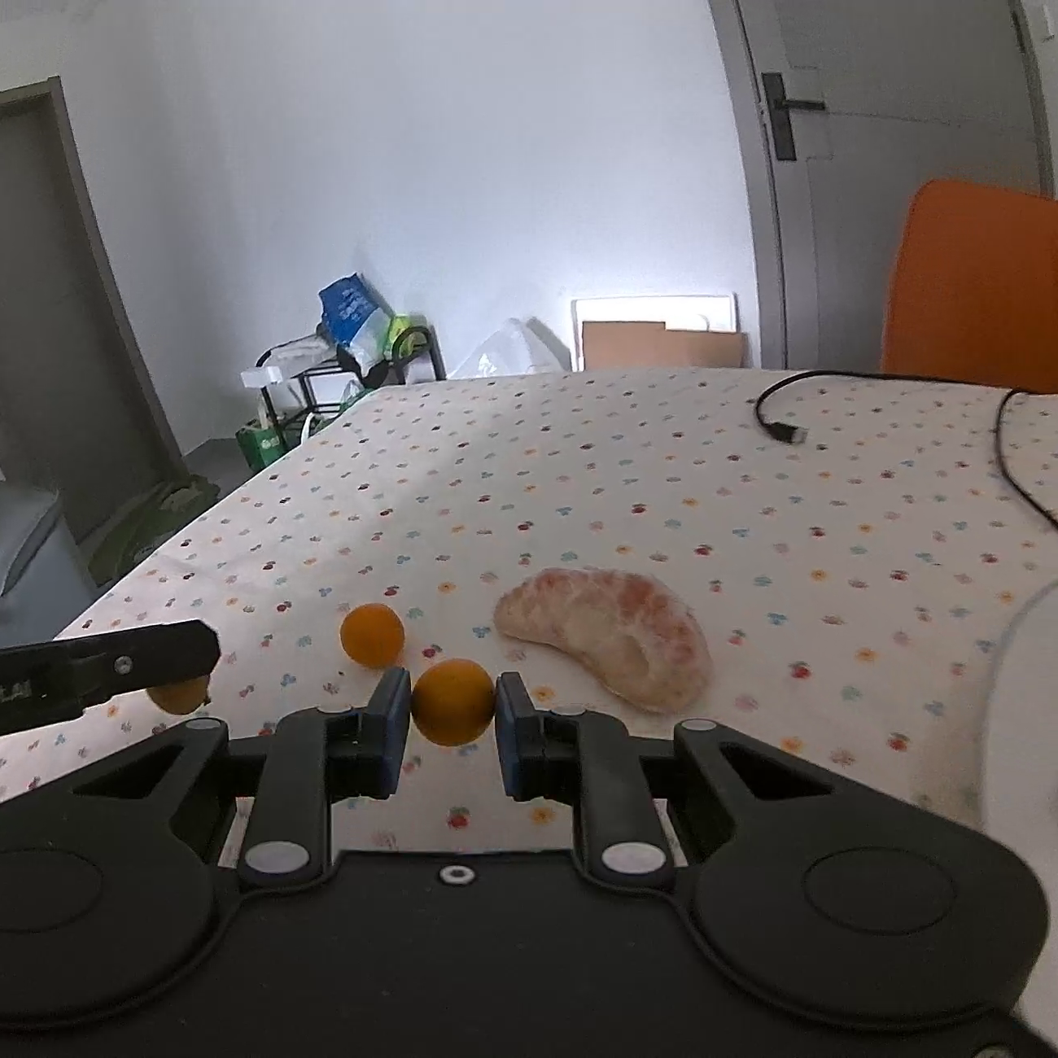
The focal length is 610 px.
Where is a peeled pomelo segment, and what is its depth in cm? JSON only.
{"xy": [607, 644], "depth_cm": 21.0}
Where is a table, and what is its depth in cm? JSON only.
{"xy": [603, 489], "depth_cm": 31.9}
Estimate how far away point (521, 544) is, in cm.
29.5
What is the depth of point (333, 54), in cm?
143.7
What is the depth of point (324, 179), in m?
1.733
